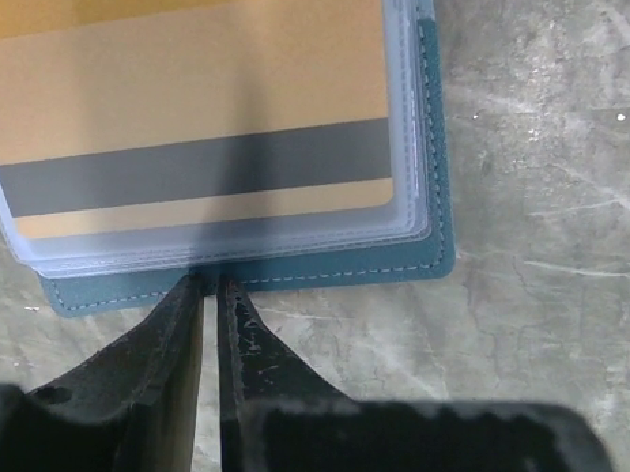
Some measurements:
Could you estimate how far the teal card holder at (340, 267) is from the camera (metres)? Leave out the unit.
0.14
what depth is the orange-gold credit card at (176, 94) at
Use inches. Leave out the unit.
5
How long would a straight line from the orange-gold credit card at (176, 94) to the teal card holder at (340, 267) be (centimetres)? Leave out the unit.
6
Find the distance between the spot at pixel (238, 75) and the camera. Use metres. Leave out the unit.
0.11
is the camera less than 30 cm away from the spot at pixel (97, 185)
yes
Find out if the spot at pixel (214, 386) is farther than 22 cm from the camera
no
